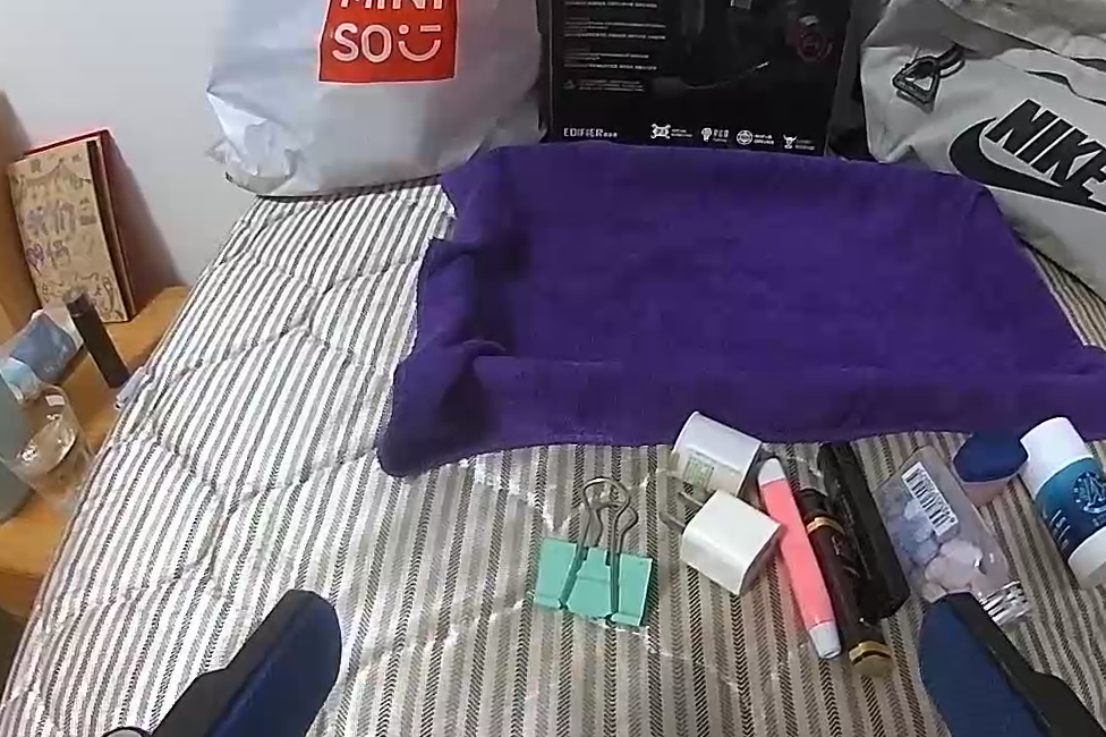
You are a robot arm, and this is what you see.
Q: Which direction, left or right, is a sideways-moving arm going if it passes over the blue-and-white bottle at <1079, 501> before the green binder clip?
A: left
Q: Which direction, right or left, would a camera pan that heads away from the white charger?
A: left
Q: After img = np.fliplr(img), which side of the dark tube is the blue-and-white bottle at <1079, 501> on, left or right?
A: left
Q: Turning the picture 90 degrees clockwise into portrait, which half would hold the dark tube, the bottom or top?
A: bottom
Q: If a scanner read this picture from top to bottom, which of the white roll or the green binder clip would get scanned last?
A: the green binder clip
